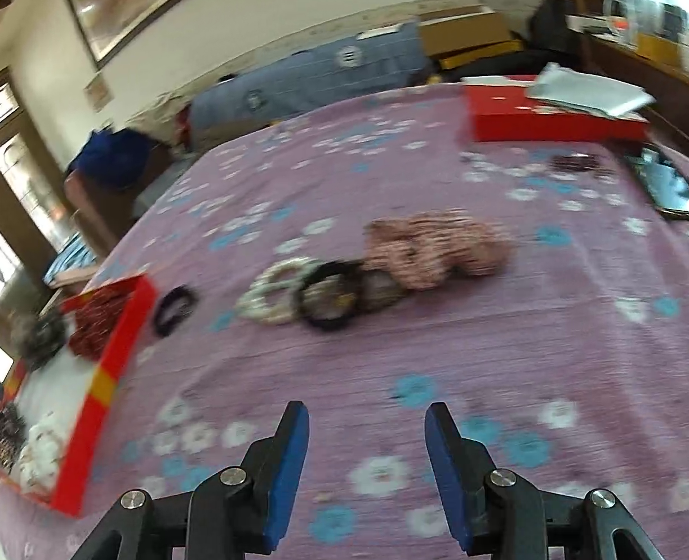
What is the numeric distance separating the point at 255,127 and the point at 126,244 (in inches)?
54.39

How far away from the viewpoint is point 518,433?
14.3 cm

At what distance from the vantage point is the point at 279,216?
1.241 feet

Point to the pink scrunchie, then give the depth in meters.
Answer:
(438, 250), 0.206 meters

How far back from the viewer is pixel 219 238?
0.391 metres

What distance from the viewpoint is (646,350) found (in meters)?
0.142

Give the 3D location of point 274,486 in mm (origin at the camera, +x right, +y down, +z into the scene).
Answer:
(-18, 49, 71)

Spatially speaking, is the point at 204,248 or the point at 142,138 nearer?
the point at 204,248

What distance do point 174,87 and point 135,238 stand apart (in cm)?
212.5

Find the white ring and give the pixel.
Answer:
[276, 292]

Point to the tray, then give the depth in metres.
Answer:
(106,377), 0.254 metres

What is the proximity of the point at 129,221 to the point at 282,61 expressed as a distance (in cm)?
120.9

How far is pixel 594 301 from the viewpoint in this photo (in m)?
0.179

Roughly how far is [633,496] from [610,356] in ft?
0.268

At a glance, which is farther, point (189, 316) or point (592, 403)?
point (189, 316)

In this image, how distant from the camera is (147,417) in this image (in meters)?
0.227

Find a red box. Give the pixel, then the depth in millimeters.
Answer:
[551, 120], 324 millimeters

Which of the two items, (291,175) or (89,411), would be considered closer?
(89,411)

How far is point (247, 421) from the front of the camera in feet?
0.652

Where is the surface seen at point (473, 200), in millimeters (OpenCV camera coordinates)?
(115, -74, 292)

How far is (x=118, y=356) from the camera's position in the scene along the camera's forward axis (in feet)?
0.907
